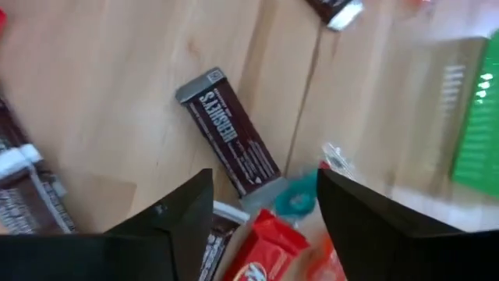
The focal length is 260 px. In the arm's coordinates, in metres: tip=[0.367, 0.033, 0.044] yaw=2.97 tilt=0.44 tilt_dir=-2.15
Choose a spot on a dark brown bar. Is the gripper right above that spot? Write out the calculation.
Dark brown bar: pixel (230, 142)
Where the gripper would land: (251, 172)
Offset right in the picture ~ -0.013 m
Offset up in the picture ~ 0.019 m
Picture right, in the arm's axes = (cos(yaw), sin(yaw)) = (cos(2.97), sin(2.97)) = (-0.985, 0.171)
Picture up, in the arm's axes = (-sin(yaw), cos(yaw)) = (-0.171, -0.985)
Move = offset right * picture right + offset up * picture up = -0.013 * (-0.985, 0.171) + 0.019 * (-0.171, -0.985) = (0.010, -0.021) m
Goal = tip + move = (0.367, 0.033) + (0.010, -0.021) = (0.377, 0.012) m
Length of the move = sqrt(0.010**2 + (-0.021)**2) = 0.023 m
Lined up (within 0.02 m)? 0.023 >= 0.02, so no
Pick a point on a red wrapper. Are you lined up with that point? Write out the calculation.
Red wrapper: pixel (265, 243)
Where the gripper would land: (251, 172)
Offset right in the picture ~ 0.008 m
Offset up in the picture ~ -0.043 m
Picture right, in the arm's axes = (cos(yaw), sin(yaw)) = (cos(2.97), sin(2.97)) = (-0.985, 0.171)
Picture up, in the arm's axes = (-sin(yaw), cos(yaw)) = (-0.171, -0.985)
Move = offset right * picture right + offset up * picture up = 0.008 * (-0.985, 0.171) + (-0.043) * (-0.171, -0.985) = (-0.001, 0.044) m
Goal = tip + move = (0.367, 0.033) + (-0.001, 0.044) = (0.366, 0.077) m
Length of the move = sqrt((-0.001)**2 + 0.044**2) = 0.044 m
Lined up (within 0.02 m)? 0.044 >= 0.02, so no
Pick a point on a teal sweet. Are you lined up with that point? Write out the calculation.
Teal sweet: pixel (300, 194)
Where the gripper would land: (251, 172)
Offset right in the picture ~ 0.033 m
Offset up in the picture ~ -0.015 m
Picture right, in the arm's axes = (cos(yaw), sin(yaw)) = (cos(2.97), sin(2.97)) = (-0.985, 0.171)
Picture up, in the arm's axes = (-sin(yaw), cos(yaw)) = (-0.171, -0.985)
Move = offset right * picture right + offset up * picture up = 0.033 * (-0.985, 0.171) + (-0.015) * (-0.171, -0.985) = (-0.030, 0.020) m
Goal = tip + move = (0.367, 0.033) + (-0.030, 0.020) = (0.337, 0.053) m
Length of the move = sqrt((-0.030)**2 + 0.020**2) = 0.036 m
Lined up (within 0.02 m)? 0.036 >= 0.02, so no
